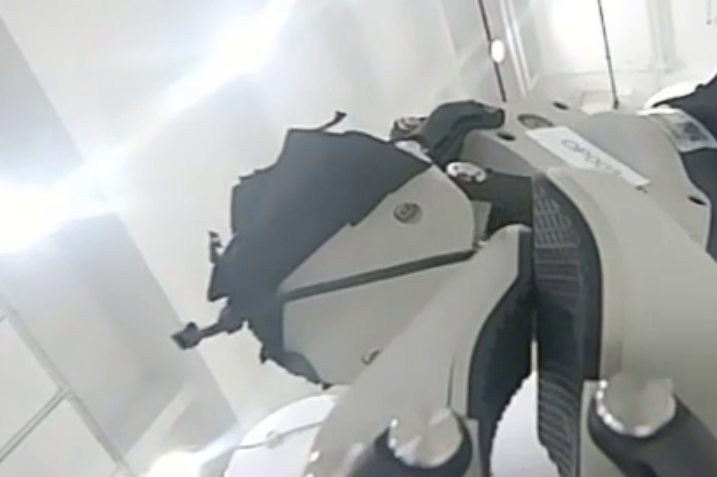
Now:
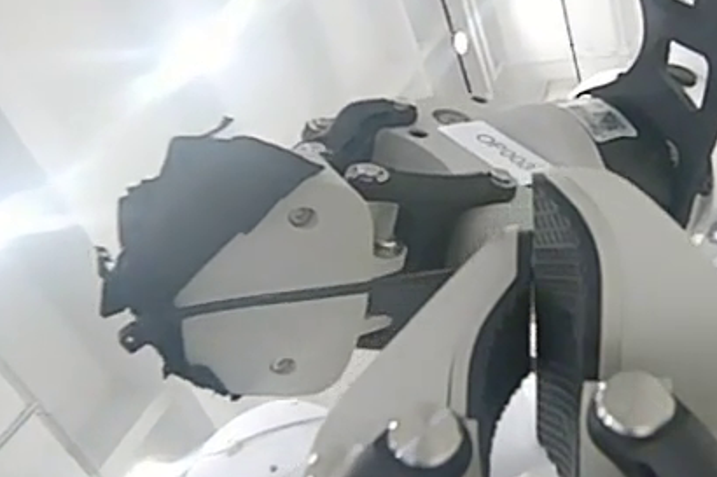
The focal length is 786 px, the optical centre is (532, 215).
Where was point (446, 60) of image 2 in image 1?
[483, 68]
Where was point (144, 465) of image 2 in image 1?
[170, 455]
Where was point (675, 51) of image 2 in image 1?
out of view
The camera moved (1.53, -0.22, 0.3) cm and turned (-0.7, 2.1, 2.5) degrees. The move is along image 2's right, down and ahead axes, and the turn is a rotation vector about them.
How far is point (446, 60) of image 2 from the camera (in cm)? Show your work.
In image 1: (483, 68)
Lens distortion: small
Corrected for the turn = (483, 68) rotated by (0.7, -2.1, -2.5) degrees = (447, 60)
Shift in x = 447 - 446 = 1 px, too small to triangulate
Estimated depth ~ 755.5 cm
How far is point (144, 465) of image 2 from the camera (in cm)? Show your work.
In image 1: (170, 455)
Lens distortion: small
Corrected for the turn = (170, 455) rotated by (0.7, -2.1, -2.5) degrees = (147, 465)
Shift in x = 147 - 144 = 3 px, too small to triangulate
Estimated depth ~ 489.9 cm
